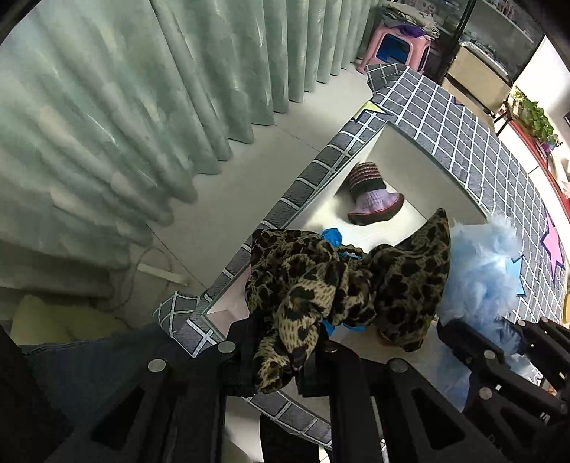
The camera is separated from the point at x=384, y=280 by 86 millimeters.
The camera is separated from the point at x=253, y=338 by 79 millimeters.
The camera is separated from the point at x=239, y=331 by 85 millimeters.
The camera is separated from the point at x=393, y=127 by 227 millimeters.
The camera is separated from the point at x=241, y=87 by 686 millimeters.
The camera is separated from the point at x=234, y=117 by 802 millimeters.
